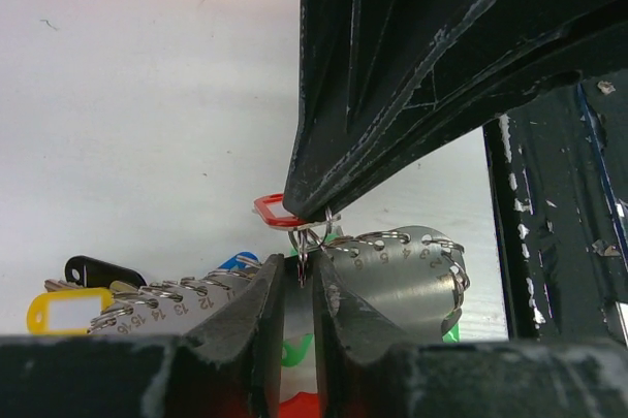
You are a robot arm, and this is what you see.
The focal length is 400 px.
Question: Relative to the TCP, is the yellow tag at <64, 313> off to the right? Yes or no?
Answer: No

Question: Give the depth of the yellow tag at <64, 313> relative to the camera. Answer in cm.
Answer: The yellow tag at <64, 313> sits about 18.5 centimetres away.

